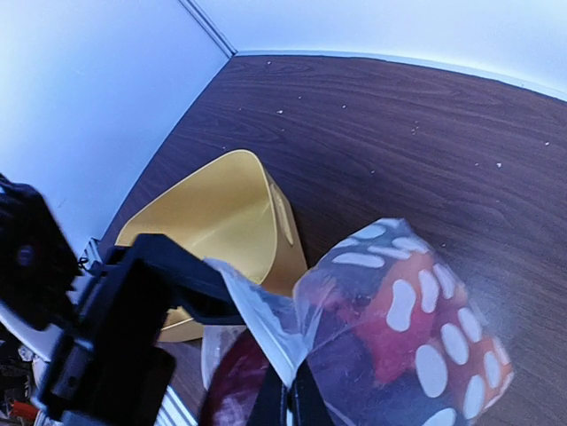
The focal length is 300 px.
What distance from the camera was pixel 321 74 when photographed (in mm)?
576

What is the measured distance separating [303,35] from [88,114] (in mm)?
592

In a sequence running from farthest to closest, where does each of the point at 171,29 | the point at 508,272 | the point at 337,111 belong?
the point at 171,29 > the point at 337,111 > the point at 508,272

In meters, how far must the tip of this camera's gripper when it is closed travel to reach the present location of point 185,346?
0.42

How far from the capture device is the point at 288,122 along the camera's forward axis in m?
0.55

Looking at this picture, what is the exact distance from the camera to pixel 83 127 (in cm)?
66.1

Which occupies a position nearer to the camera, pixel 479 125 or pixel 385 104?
pixel 479 125

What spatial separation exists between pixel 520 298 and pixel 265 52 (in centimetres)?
78.3

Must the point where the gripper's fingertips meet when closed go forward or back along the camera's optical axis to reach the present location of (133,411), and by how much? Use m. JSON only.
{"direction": "forward", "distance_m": 0.021}

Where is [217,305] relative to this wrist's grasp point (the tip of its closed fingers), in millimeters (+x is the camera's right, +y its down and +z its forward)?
(-39, -5, 58)

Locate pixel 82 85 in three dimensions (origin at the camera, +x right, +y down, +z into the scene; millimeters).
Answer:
(-539, -329, 615)

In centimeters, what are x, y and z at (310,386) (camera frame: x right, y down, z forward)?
(0.6, 4.8, 7.2)

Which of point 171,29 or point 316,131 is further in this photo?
point 171,29

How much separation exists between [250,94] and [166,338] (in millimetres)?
544

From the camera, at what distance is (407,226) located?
356mm

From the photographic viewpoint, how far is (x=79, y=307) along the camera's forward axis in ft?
0.38

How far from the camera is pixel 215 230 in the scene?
512 mm

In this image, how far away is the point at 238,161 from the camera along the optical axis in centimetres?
41.4

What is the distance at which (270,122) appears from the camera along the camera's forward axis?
1.906 feet

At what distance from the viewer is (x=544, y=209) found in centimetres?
27.2

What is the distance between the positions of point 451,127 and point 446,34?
0.561 feet

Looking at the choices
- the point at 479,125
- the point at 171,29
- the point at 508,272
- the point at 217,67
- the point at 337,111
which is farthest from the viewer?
the point at 217,67

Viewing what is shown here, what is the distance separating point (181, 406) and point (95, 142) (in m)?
0.69

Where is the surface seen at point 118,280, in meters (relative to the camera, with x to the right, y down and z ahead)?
(-0.080, 0.032, 0.124)

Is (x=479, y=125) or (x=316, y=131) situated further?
(x=316, y=131)

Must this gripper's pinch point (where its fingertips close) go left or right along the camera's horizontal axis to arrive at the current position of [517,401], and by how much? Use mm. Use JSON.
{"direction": "right", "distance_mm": 239}

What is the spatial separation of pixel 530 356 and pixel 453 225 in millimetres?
183
